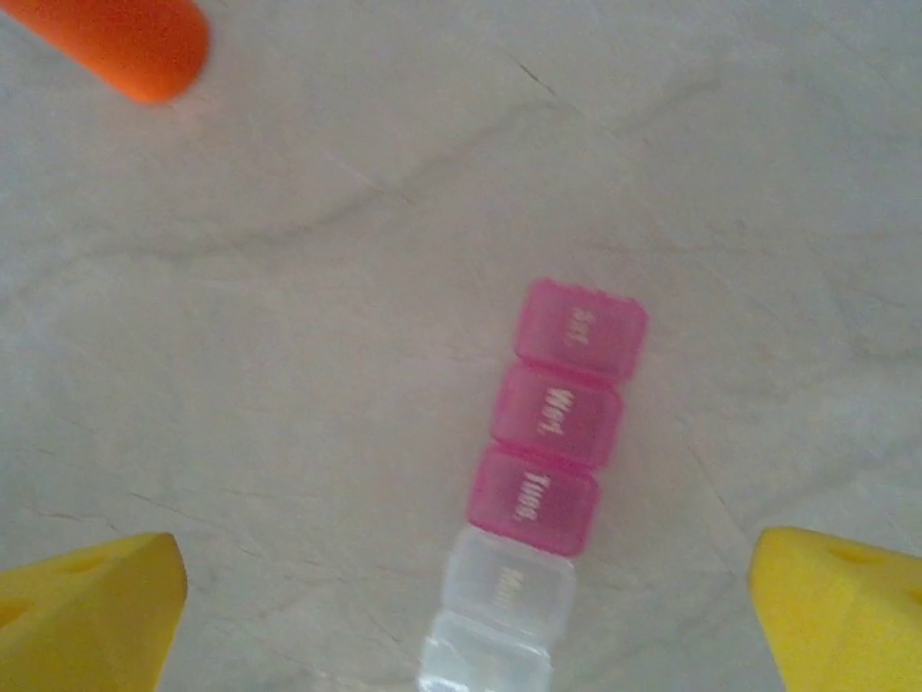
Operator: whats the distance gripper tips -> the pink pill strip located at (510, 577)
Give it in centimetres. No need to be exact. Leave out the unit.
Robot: 10
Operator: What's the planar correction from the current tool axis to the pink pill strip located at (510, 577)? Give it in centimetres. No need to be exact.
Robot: right 2; down 7
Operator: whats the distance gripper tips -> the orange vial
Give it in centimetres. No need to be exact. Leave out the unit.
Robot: 25
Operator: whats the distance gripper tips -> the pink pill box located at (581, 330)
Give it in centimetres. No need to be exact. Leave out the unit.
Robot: 11
